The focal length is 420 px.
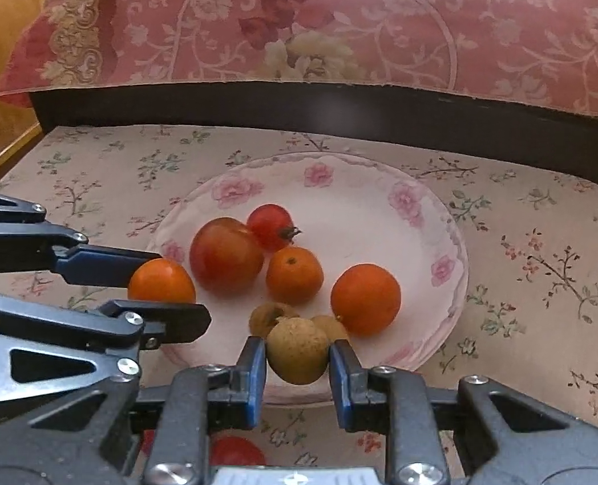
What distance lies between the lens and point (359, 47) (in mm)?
305

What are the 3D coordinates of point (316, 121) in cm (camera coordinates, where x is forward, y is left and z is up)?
(35.6, -1.5, 10.4)

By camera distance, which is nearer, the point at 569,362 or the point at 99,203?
the point at 569,362

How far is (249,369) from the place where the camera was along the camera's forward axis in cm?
10.6

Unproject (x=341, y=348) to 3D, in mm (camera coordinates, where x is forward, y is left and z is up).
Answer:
(128, -13, -33)

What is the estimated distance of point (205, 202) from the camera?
0.276 m

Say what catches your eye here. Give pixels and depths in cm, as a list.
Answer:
- scalloped plate (404, 196): 26.5 cm
- rough tan longan (297, 350): 13.6 cm

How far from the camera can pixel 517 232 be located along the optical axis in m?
0.265

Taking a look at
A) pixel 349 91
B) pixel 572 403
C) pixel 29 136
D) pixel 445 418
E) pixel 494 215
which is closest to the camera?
pixel 445 418

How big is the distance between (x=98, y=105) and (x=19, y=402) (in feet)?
1.331

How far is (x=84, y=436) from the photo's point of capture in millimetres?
60

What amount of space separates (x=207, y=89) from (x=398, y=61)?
0.172 meters

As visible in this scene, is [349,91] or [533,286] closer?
[533,286]

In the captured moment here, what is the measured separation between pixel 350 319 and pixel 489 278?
0.100 m

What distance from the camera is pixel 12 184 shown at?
1.193 feet

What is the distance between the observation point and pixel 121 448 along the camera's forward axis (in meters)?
0.070

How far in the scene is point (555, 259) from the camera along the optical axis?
0.809ft

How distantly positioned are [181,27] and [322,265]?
0.257 m
